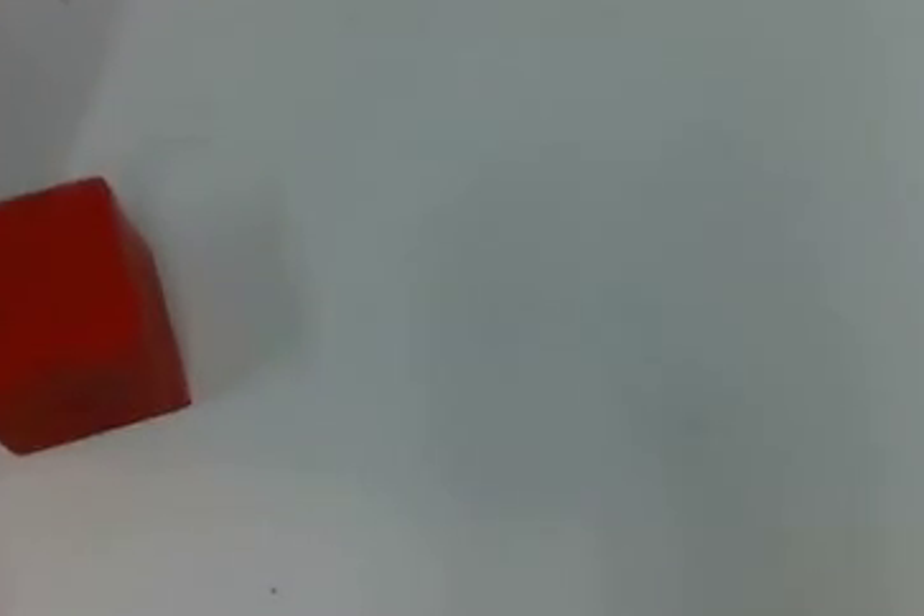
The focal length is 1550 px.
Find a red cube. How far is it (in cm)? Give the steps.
Location: (47, 311)
Opposite edges: (16, 198), (84, 435)
Apparent size = sqrt((84 - 16)^2 + (435 - 198)^2) = 247 px
Physical size: about 6.5 cm
Depth = focal length * physical size / apparent size = 1550 * 6.5 / 247 = 40.8 cm
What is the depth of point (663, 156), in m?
0.456
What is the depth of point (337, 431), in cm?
42.6
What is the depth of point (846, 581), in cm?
40.9
